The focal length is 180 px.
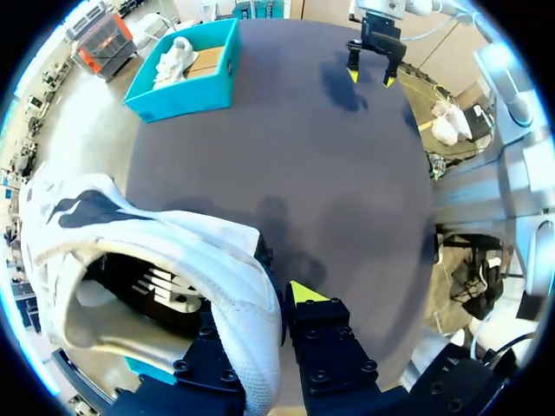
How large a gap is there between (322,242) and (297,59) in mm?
613

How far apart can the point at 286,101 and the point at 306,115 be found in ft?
0.238

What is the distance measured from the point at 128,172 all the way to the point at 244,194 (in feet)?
1.296

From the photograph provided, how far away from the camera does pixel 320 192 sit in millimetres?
433

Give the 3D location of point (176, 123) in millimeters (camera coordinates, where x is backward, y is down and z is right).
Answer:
(-445, -265, -299)

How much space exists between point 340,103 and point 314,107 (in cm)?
8.9

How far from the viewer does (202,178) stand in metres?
0.430

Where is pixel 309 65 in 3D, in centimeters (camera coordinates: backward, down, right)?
(-47.5, -50.4, 11.3)

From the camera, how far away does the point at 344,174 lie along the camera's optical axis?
17.26 inches

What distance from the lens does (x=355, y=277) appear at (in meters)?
0.415

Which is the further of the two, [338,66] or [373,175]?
[338,66]

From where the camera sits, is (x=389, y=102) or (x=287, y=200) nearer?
(x=287, y=200)

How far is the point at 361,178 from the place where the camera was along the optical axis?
439mm

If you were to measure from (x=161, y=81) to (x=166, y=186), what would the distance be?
1.126ft

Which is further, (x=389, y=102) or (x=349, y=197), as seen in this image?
(x=389, y=102)

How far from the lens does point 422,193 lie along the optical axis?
0.440m

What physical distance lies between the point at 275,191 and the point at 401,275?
16.85 inches

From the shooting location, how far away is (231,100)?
45.4 centimetres

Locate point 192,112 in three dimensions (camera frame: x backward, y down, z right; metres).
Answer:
(-0.442, -0.294, -0.248)

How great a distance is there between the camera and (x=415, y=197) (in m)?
0.438

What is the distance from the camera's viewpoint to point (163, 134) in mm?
441
